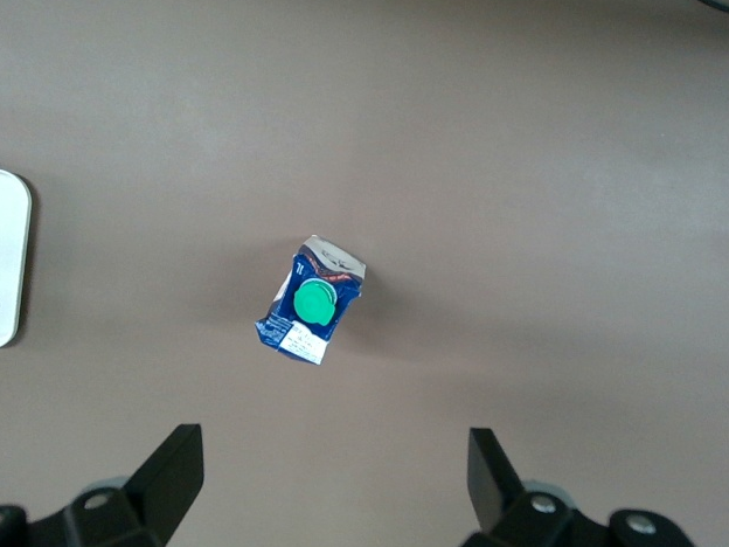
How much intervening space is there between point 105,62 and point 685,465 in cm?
86.8

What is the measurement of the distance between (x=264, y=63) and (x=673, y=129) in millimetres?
479

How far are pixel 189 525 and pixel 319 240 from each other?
0.423 meters

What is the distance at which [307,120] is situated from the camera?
0.523m

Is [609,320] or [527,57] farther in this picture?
[609,320]

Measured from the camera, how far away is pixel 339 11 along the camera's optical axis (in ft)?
1.660

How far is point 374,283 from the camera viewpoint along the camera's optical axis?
1.799ft

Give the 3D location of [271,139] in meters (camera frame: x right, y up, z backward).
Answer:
(-0.108, 0.156, -0.527)

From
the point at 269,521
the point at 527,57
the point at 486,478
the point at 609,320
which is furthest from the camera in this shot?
the point at 269,521

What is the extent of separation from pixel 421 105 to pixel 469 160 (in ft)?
0.275

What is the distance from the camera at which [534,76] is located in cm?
51.1

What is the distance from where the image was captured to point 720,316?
0.546 m

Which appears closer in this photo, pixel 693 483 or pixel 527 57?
pixel 527 57

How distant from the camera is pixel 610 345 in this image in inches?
21.78

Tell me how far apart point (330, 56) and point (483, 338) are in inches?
14.88

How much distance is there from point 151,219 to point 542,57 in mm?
494

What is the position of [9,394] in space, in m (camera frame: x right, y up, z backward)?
(-0.454, -0.155, -0.579)

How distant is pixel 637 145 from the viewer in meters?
0.519

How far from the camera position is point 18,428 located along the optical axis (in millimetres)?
585

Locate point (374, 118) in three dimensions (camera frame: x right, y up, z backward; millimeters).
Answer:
(12, 179, -522)

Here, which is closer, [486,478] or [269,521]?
[486,478]

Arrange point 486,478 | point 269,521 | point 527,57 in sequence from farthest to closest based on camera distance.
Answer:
point 269,521
point 527,57
point 486,478

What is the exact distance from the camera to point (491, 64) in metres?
0.510
